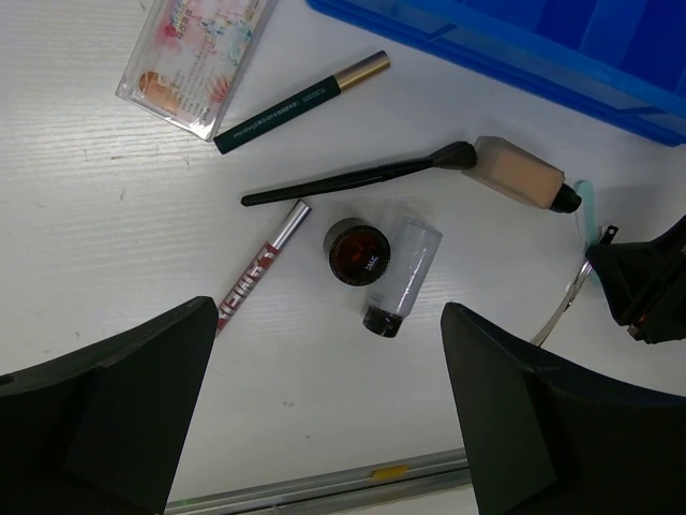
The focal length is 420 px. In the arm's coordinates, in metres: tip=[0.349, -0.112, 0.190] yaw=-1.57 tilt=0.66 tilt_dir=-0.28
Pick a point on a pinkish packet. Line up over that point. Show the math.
Pinkish packet: pixel (191, 53)
Where the gripper would land: (287, 227)
Error right in the picture: about -0.058 m
Error up in the picture: about 0.113 m
Picture right, in the arm's axes = (cos(yaw), sin(yaw)) = (cos(-1.57), sin(-1.57)) = (0.001, -1.000)
Picture up, in the arm's axes = (-sin(yaw), cos(yaw)) = (1.000, 0.001)
Move = error right * picture right + error up * picture up = -0.058 * (0.001, -1.000) + 0.113 * (1.000, 0.001) = (0.113, 0.058) m
New position = tip + move = (0.349, -0.112) + (0.113, 0.058) = (0.462, -0.054) m
Distance to move = sqrt(0.113^2 + 0.058^2) = 0.127 m
Lined up already (within 0.02 m)? 0.127 >= 0.02, so no
